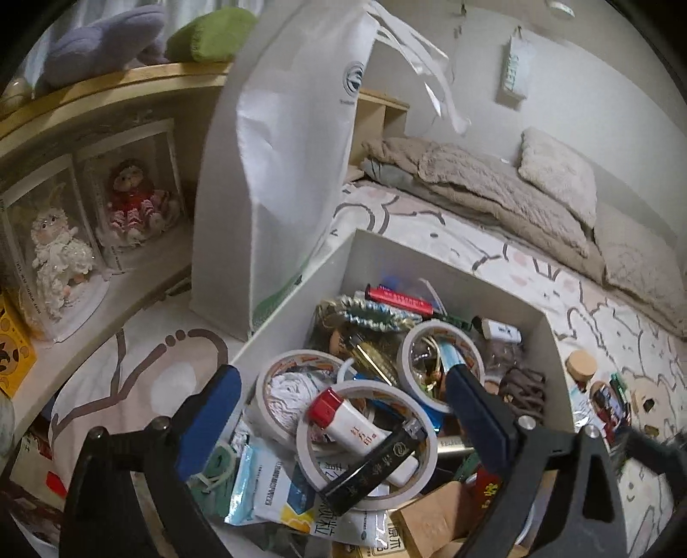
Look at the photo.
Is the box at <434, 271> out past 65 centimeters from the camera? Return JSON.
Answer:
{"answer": false}
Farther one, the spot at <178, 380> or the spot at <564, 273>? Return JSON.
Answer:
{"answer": "spot at <564, 273>"}
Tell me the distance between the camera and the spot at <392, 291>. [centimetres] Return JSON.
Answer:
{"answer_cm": 28.4}
